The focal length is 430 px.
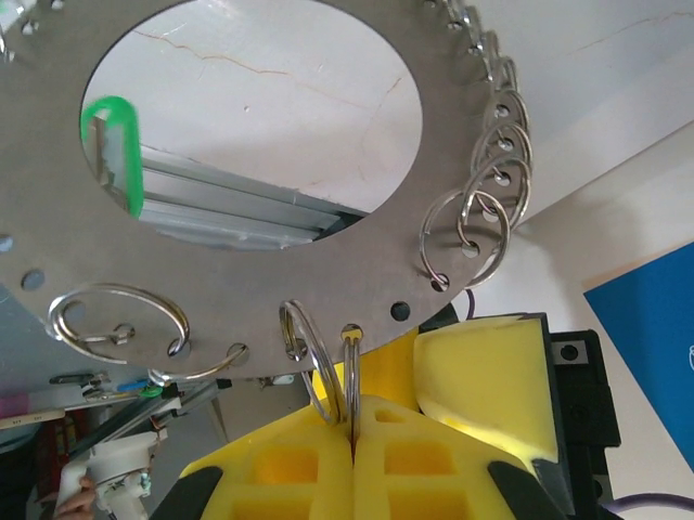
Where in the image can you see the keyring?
(352, 379)

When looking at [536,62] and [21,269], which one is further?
[536,62]

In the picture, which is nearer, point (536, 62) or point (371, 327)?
point (371, 327)

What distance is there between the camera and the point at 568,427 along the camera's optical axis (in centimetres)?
14.4

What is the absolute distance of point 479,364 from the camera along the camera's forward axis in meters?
0.102

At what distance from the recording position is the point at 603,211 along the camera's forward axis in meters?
0.645

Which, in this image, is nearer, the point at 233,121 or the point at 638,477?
the point at 233,121

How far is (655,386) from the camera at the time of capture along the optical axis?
591 mm

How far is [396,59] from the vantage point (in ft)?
0.864

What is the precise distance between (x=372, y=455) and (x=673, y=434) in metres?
0.705

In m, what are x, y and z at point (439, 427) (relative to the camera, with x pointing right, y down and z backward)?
(0.016, 0.030, -0.075)

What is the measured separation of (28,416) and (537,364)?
63.4 cm

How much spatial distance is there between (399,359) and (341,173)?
0.826ft

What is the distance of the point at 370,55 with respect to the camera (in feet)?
0.832

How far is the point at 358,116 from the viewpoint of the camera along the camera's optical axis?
298 mm

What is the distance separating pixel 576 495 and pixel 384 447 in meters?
0.100

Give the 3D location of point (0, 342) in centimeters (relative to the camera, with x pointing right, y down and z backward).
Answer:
(-33.0, 7.9, -40.1)

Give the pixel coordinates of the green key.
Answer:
[117, 152]

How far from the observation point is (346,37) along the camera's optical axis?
0.236 m
